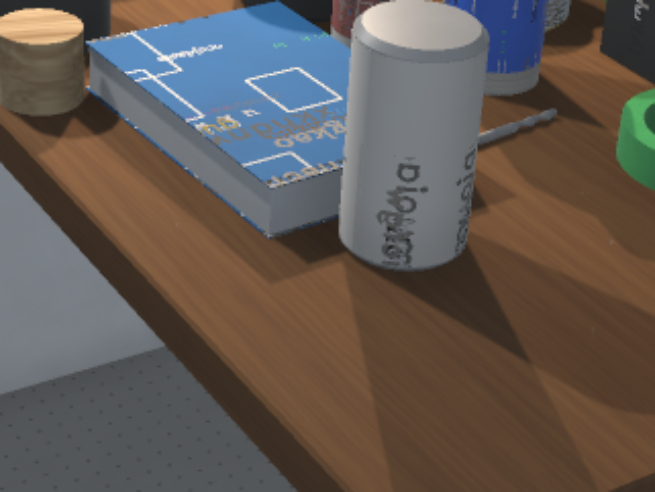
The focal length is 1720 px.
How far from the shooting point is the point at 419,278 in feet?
2.818

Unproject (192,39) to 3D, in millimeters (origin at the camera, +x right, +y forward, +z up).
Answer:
(-78, 1010, 120)

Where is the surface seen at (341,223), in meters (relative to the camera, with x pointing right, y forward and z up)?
(0.007, 0.874, 0.011)

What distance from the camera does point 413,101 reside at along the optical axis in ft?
2.658

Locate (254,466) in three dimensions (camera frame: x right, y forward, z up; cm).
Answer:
(-7.4, 178.9, -22.5)

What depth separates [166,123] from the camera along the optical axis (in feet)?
3.103

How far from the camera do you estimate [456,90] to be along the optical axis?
0.812m

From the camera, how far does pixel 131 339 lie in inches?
76.08

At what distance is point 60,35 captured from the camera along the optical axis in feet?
3.184

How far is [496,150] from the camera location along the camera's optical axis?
0.980 m

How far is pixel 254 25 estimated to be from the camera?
1032 millimetres

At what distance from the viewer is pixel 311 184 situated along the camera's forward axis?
2.905 ft
